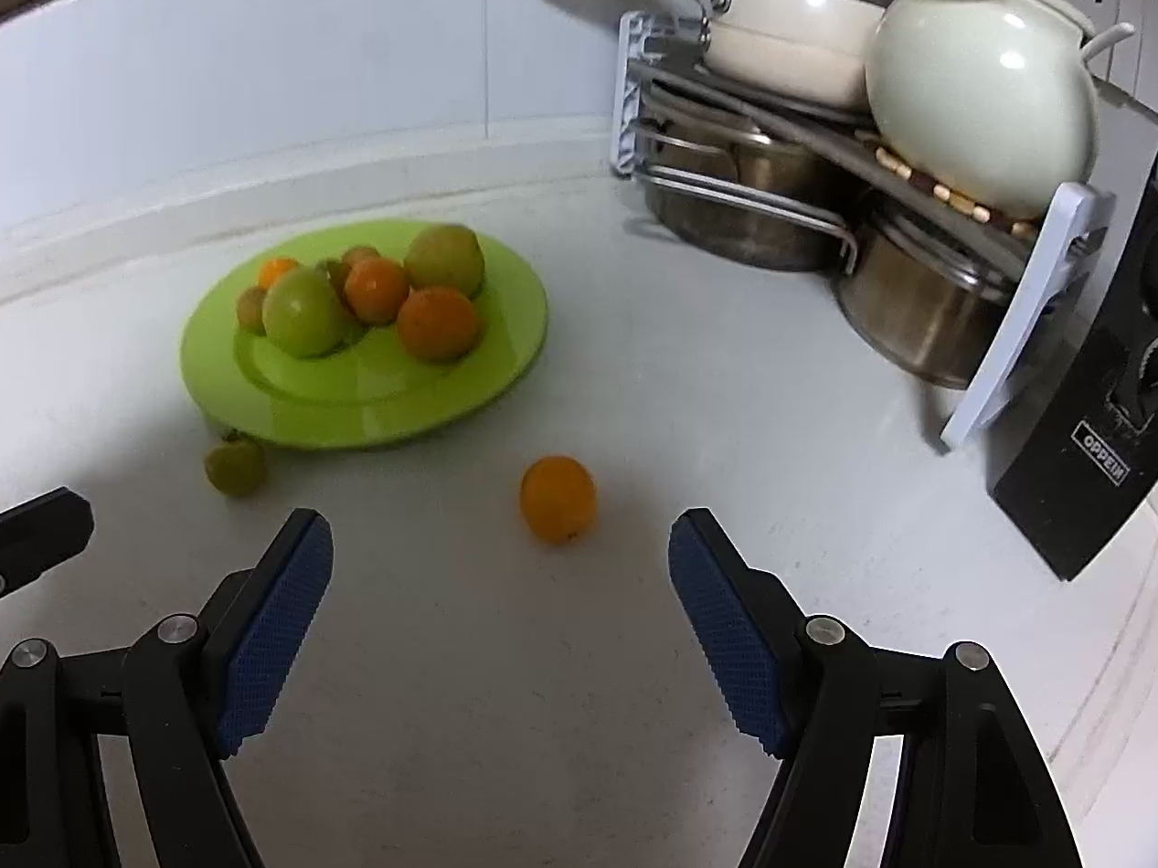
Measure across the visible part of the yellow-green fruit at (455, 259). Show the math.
Real size ≈ 4.6 cm
Endpoints: (407, 251), (483, 264)
Size in pixels = √((483 - 407)² + (264 - 251)²) = 77 px
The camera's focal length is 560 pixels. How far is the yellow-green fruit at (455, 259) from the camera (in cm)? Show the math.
Depth = focal length × real size / size in pixels = 560 × 4.6 / 77 = 33.5 cm
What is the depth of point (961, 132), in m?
0.19
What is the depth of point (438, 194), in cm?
49.6
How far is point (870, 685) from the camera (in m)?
0.05
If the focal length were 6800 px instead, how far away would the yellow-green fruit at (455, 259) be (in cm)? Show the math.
Depth = focal length × real size / size in pixels = 6800 × 4.6 / 77 = 406.2 cm
